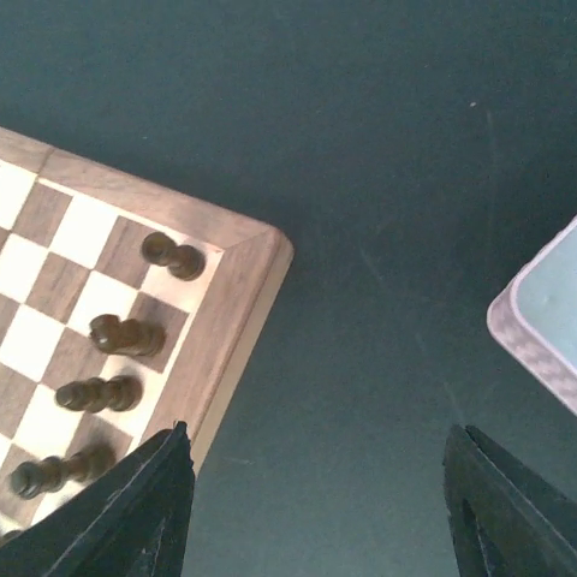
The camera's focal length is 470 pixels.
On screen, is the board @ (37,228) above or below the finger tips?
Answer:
above
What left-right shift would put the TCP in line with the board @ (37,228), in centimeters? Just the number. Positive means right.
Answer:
-14.6
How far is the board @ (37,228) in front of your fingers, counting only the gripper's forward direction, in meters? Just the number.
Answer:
0.162
